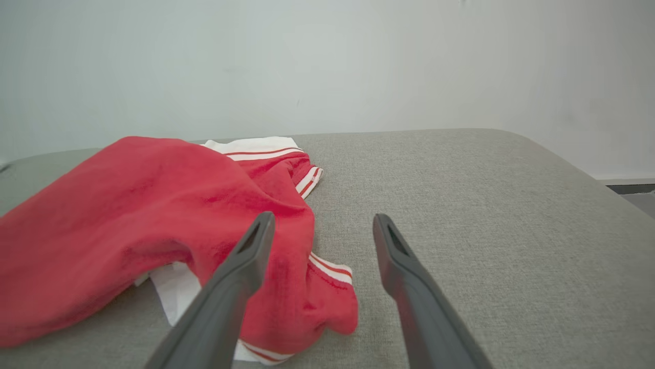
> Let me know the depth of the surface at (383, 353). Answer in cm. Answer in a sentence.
From where the picture was taken, the surface at (383, 353) is about 13.9 centimetres away.
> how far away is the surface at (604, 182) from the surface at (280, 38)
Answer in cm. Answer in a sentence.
The straight-line distance between the surface at (280, 38) and the surface at (604, 182) is 102.2 centimetres.
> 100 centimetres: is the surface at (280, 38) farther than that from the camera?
Nope
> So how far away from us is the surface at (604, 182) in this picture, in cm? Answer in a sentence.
Relative to the camera, the surface at (604, 182) sits at a depth of 72.7 centimetres.
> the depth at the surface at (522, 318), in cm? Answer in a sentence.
From the lens, the surface at (522, 318) is about 14.9 centimetres away.
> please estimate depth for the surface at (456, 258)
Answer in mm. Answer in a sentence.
From the viewpoint of this photo, the surface at (456, 258) is 186 millimetres away.
